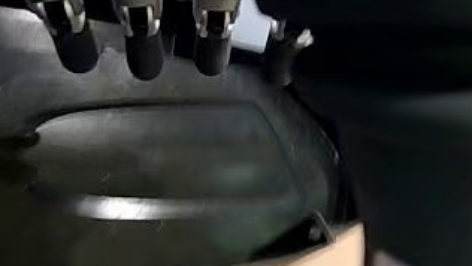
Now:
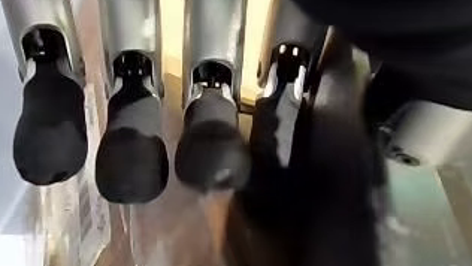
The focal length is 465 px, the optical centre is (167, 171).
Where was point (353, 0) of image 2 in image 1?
on the gripper
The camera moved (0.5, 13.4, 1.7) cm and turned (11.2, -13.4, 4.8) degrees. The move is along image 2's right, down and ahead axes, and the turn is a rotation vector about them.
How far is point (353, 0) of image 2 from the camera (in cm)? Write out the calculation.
Match in image 1: it moves with the camera, so can't triangulate
Estimated depth ≈ 6.1 cm
